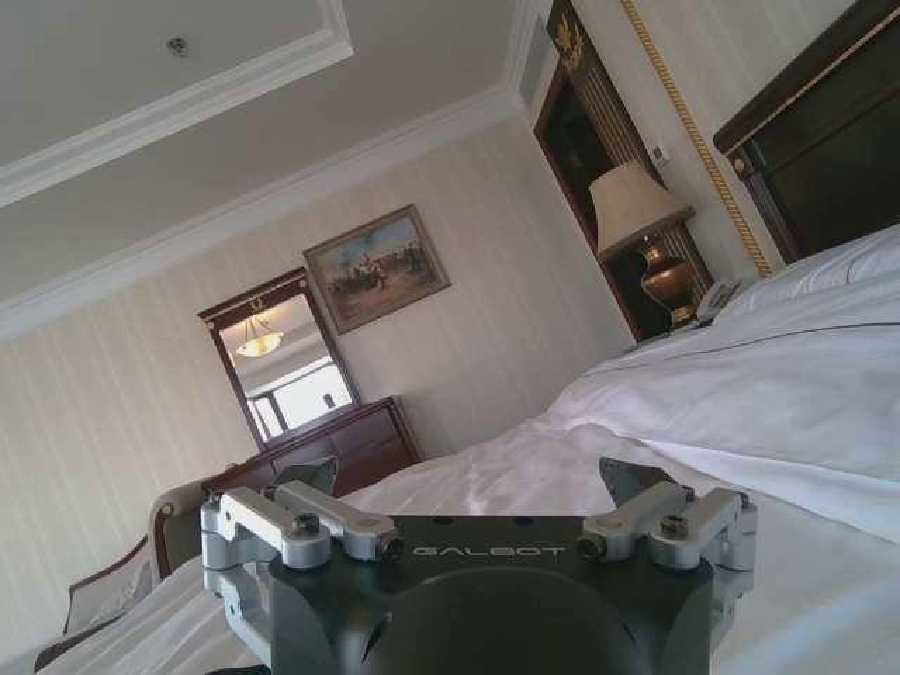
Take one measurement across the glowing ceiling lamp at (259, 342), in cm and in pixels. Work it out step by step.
True size ≈ 23.4 cm
Edges: (255, 357), (266, 322)
Apparent size = √((266 − 255)² + (357 − 322)²) = 37 px
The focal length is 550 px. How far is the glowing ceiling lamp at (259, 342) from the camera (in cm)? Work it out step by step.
Distance = focal length × true size ÷ apparent size = 550 × 23.4 ÷ 37 = 347.8 cm
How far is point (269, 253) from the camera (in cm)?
361.9
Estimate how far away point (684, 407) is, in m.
0.61
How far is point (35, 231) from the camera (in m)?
2.97
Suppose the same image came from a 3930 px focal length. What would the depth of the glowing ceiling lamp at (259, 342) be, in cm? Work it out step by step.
Distance = focal length × true size ÷ apparent size = 3930 × 23.4 ÷ 37 = 2485.5 cm
